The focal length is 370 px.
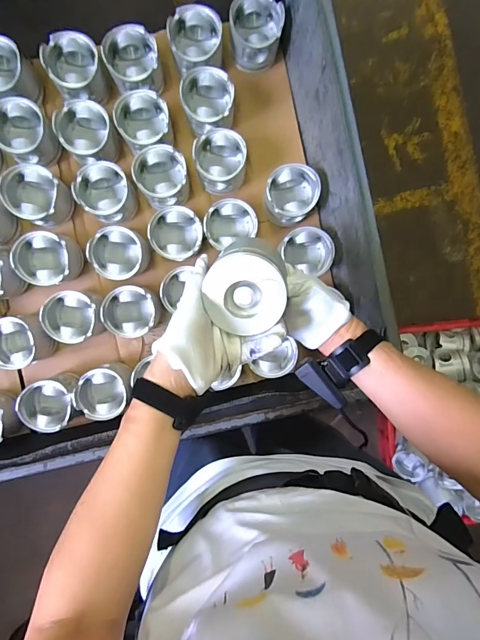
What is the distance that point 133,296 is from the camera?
66.9cm

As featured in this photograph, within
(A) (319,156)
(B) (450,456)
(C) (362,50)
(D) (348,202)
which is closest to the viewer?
(B) (450,456)

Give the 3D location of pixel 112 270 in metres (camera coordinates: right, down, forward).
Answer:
(-0.226, -0.088, 0.657)

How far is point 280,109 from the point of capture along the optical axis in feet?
2.34

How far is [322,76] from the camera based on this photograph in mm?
589

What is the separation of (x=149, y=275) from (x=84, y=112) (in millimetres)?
304

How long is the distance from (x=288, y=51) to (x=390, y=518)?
0.77m

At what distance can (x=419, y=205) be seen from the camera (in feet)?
4.07

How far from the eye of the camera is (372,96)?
120.9cm

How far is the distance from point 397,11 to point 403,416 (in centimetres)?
142.5

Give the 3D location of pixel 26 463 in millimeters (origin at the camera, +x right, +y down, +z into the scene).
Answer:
(-326, 220, 566)

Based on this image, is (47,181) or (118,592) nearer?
(118,592)

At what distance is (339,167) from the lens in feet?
1.98

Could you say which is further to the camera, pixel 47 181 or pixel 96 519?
pixel 47 181

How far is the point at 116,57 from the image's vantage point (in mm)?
669

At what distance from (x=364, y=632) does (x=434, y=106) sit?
57.97 inches

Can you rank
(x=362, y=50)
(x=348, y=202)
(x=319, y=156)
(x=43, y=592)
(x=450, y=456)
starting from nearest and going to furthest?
(x=43, y=592), (x=450, y=456), (x=348, y=202), (x=319, y=156), (x=362, y=50)

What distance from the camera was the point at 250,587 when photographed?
0.26m

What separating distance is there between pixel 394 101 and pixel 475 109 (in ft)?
2.47

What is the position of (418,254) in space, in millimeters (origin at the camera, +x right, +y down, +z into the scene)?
(603, -221, 1264)

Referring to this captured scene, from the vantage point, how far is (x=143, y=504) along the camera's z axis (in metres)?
0.33

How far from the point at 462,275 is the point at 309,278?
41.70 inches

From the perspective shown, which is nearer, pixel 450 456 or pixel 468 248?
pixel 450 456
